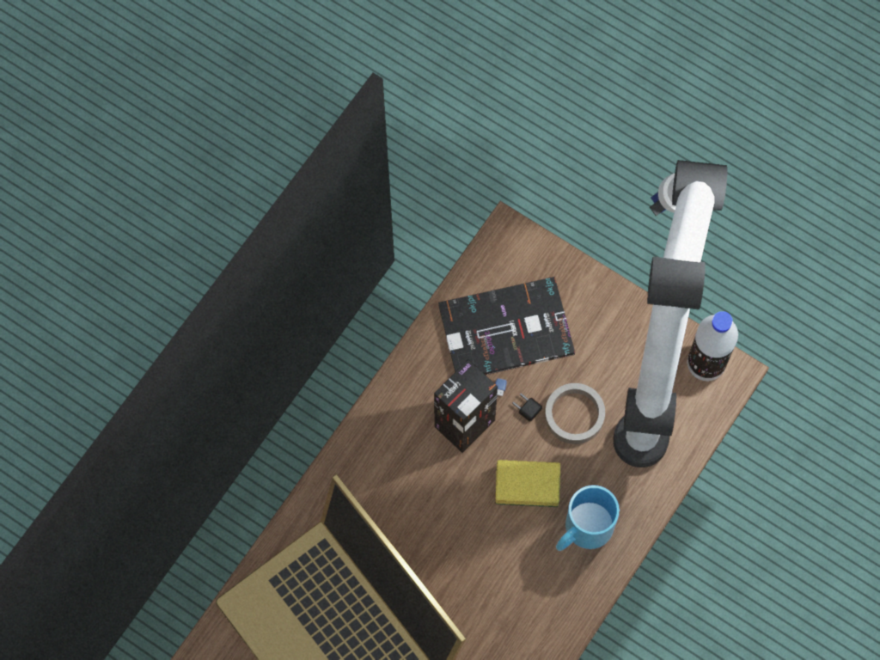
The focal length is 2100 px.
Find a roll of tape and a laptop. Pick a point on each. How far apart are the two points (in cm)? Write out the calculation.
Roll of tape: pixel (584, 392), depth ≈ 338.1 cm
Laptop: pixel (339, 596), depth ≈ 327.9 cm
Gap across the image ≈ 50.3 cm
Depth gap = 338.1 - 327.9 = 10.2 cm
Straight-line distance = sqrt(gap across the image^2 + depth gap^2) = sqrt(50.3^2 + 10.2^2) = 51.3 cm
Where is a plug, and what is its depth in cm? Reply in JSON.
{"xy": [528, 408], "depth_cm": 337.3}
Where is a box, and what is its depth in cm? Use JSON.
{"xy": [465, 406], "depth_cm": 319.6}
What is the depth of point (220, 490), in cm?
398.0
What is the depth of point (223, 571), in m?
3.979
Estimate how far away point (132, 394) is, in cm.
322.1
